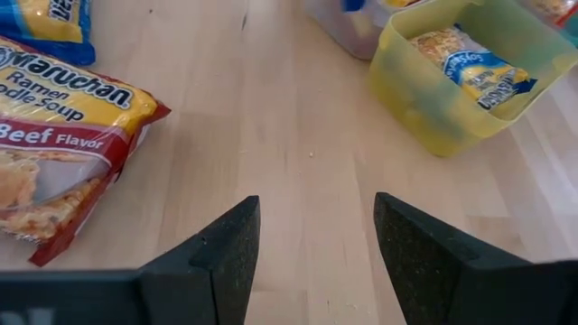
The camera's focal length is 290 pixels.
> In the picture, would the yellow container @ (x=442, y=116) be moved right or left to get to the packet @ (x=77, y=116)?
left
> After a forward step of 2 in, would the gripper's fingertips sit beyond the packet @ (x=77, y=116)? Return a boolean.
False
